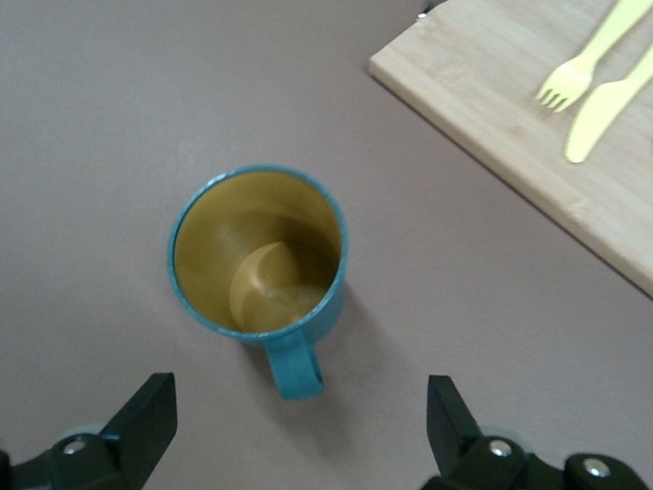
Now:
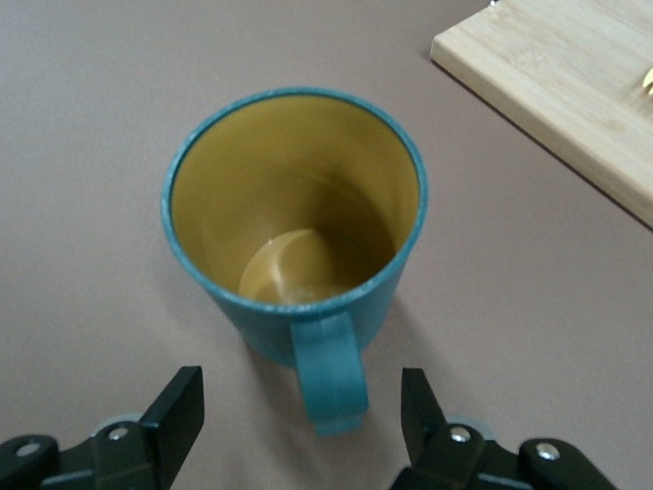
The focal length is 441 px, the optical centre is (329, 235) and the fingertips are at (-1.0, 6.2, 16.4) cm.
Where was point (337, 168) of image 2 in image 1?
[289, 206]
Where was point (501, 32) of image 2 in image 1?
[428, 47]
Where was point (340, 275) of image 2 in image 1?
[306, 276]
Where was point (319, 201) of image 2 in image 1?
[281, 224]
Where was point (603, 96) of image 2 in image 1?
[510, 104]
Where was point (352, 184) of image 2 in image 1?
[303, 215]
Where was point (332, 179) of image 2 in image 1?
[287, 212]
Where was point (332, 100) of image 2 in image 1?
[277, 172]
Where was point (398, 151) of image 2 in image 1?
[325, 201]
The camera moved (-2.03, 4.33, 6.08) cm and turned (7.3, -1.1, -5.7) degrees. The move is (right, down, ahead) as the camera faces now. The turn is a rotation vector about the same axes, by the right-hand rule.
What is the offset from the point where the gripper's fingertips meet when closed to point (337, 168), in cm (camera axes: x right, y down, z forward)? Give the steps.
Match in image 1: (289, 206)
Lens distortion: small
Without the rotation = (289, 206) rotated by (-7.3, 1.1, 5.7) degrees = (298, 259)
Shift in y = 259 - 168 = 91 px
Pixels from centre = 259 - 235 = 24 px
Depth = (focal length · move down - pixels from centre · move ahead) / shift = (441 · 4.33 - 24 · 6.08) / 91 = (1909.53 - 145.92) / 91 = 1763.61 / 91 = 19.4 cm
Right of the camera = (x - centre x) · depth / focal length = (337 - 329) · 19.4 / 441 = 0.4 cm
Down from the camera = (y - centre y) · depth / focal length = (168 - 235) · 19.4 / 441 = -2.9 cm
Offset = (right, down, depth) - fingertips = (0.4, -2.9, 19.4) - (-1.0, 6.2, 16.4) = (1.4, -9.1, 3.0) cm
Would closing now pinch that exact spot? no
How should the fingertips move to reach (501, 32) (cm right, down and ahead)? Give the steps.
Match in image 1: (428, 47)
Lens distortion: small
Without the rotation = (428, 47) rotated by (-7.3, 1.1, 5.7) degrees = (447, 120)
Shift in y = 120 - 32 = 88 px
Pixels from centre = 120 - 235 = -115 px
Depth = (focal length · move down - pixels from centre · move ahead) / shift = (441 · 4.33 - (-115) · 6.08) / 88 = (1909.53 - (-699.2)) / 88 = 2608.73 / 88 = 29.6 cm
Right of the camera ≈ 11.8 cm
Down from the camera ≈ -13.8 cm
Offset = (right, down, depth) - fingertips = (11.8, -13.8, 29.6) - (-1.0, 6.2, 16.4) = (12.8, -20.0, 13.2) cm
Would closing now pinch that exact spot? no
